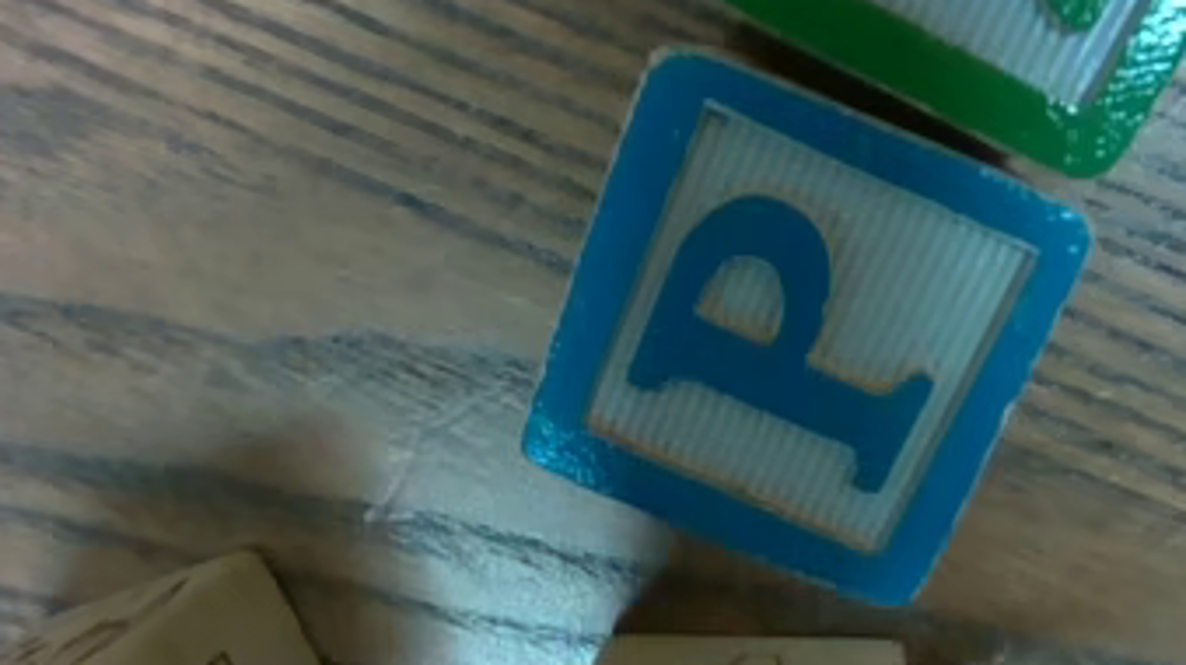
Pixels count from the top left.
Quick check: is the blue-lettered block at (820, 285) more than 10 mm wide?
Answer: Yes
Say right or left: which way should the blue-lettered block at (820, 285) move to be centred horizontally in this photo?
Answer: left
